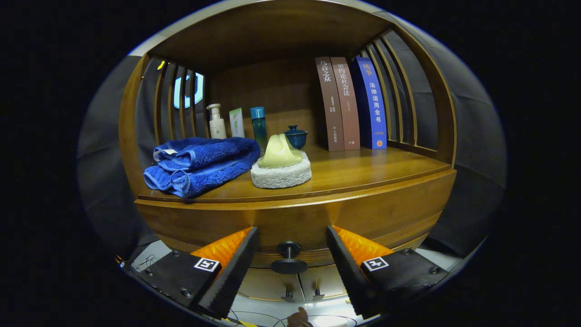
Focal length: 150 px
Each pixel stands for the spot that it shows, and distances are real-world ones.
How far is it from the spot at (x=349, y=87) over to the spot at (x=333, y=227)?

31.1 cm

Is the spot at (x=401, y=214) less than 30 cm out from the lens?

Yes

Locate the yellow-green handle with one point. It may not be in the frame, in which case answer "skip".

(x=278, y=154)

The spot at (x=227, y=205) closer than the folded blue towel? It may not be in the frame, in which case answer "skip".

Yes

